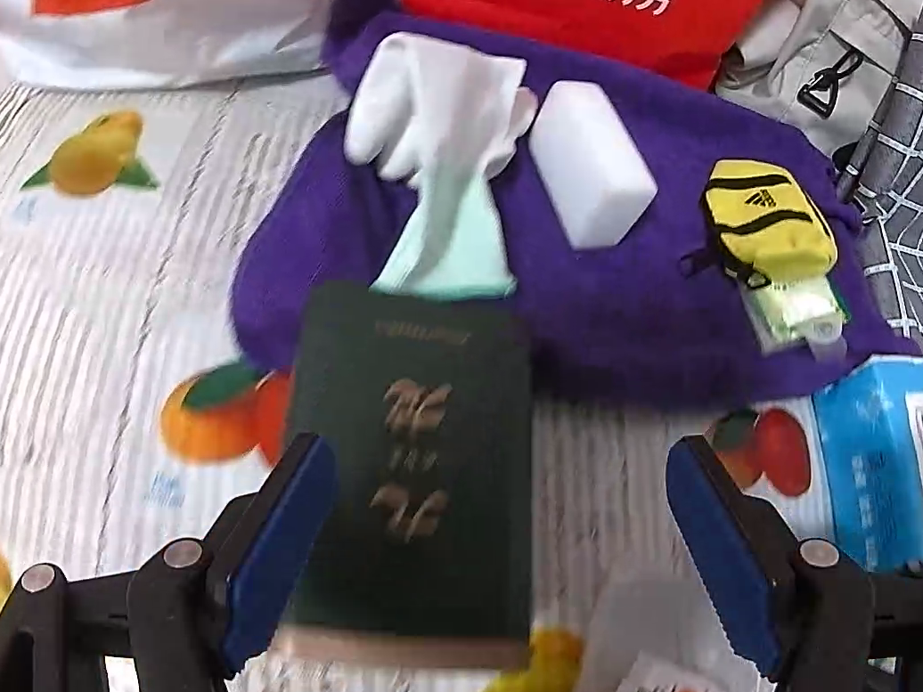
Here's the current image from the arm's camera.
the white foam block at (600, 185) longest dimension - 89 mm.
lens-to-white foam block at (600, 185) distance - 256 mm.
